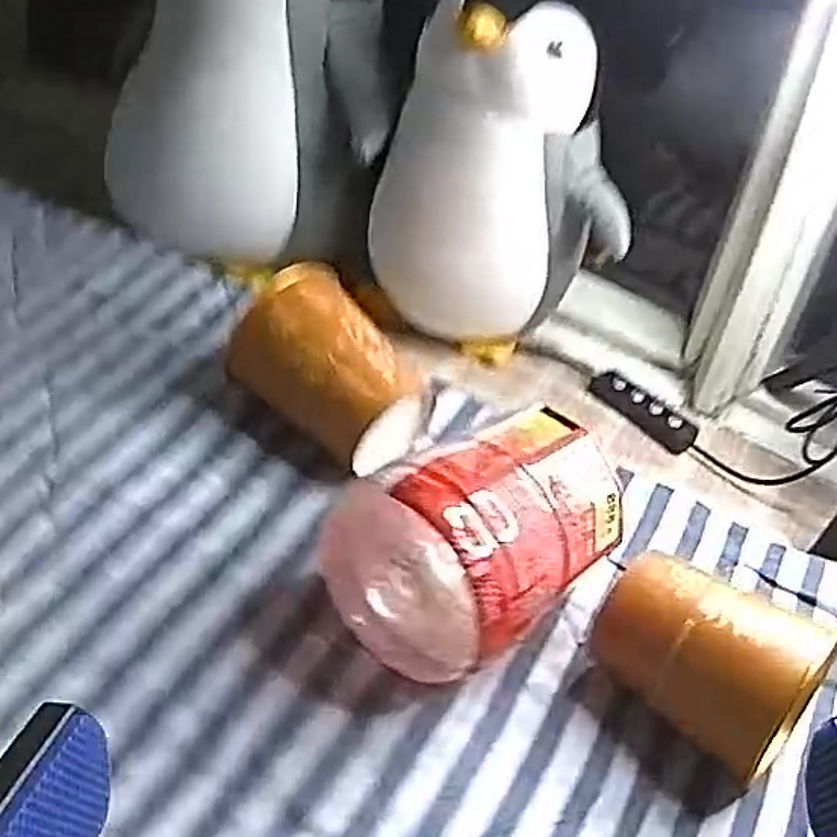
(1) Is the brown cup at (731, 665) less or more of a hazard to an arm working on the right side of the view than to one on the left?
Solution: more
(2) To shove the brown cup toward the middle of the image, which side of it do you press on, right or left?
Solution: right
